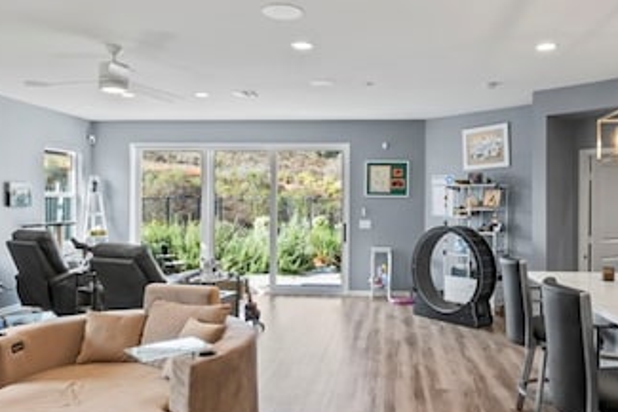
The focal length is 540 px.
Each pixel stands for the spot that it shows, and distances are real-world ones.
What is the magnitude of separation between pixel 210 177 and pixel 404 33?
512 cm

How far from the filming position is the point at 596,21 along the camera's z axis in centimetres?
343

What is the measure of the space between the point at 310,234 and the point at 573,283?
504cm

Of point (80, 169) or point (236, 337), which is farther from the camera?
point (80, 169)

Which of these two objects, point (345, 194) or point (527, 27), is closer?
point (527, 27)

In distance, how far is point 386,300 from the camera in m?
7.58

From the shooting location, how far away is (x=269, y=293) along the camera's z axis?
324 inches

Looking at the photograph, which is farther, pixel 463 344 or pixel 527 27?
pixel 463 344

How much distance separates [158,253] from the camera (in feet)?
27.3

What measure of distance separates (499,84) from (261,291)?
184 inches

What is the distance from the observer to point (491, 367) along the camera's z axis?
4.47 m

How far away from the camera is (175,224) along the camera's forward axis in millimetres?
8550

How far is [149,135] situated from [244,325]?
5862 millimetres

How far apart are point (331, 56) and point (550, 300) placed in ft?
9.60

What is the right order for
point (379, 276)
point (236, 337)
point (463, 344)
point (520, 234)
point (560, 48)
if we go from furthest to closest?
point (379, 276) → point (520, 234) → point (463, 344) → point (560, 48) → point (236, 337)

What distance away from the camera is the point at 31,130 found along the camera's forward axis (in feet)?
24.0

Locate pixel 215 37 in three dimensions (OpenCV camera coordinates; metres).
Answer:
(-0.68, -1.26, 4.06)

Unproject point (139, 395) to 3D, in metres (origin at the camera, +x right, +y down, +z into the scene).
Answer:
(-0.86, 0.97, 2.84)

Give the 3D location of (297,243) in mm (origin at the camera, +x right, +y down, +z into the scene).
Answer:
(-145, 578, 8245)

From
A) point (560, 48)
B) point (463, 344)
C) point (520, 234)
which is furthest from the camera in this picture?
point (520, 234)

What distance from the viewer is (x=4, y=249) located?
269 inches

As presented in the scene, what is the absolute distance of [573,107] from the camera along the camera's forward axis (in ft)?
17.7

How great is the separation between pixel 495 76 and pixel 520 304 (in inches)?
107
